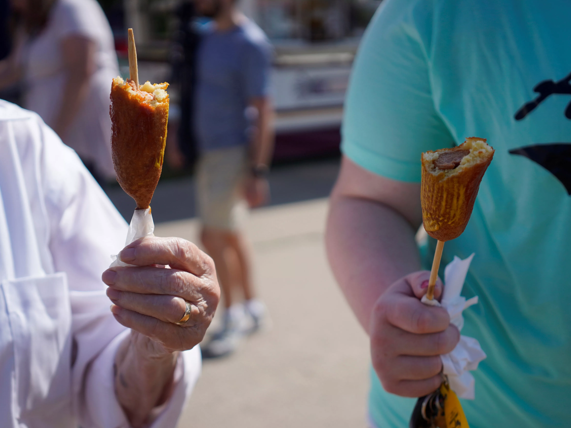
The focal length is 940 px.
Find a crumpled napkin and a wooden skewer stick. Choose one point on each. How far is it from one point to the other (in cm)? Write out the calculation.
Crumpled napkin: pixel (466, 344), depth ≈ 76.8 cm
Wooden skewer stick: pixel (434, 270), depth ≈ 70.1 cm
Offset in the image plane ≈ 7.2 cm
Depth offset = 76.8 - 70.1 = 6.7 cm
Total distance = √(offset in the image plane² + depth offset²) = √(7.2² + 6.7²) = 9.8 cm
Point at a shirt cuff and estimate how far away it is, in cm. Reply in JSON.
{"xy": [116, 416], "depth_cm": 82.1}
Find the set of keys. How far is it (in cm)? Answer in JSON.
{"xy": [443, 421], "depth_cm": 75.7}
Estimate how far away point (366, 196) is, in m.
0.870
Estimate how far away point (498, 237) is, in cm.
79.7
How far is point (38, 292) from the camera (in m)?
0.768
